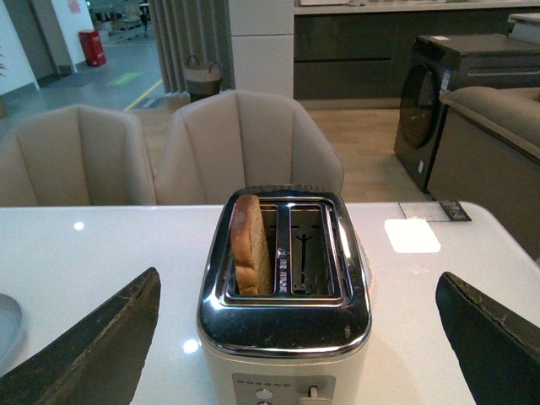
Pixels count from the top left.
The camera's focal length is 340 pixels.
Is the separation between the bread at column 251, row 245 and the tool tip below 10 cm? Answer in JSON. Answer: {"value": false}
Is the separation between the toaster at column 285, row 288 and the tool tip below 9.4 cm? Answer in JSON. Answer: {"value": false}
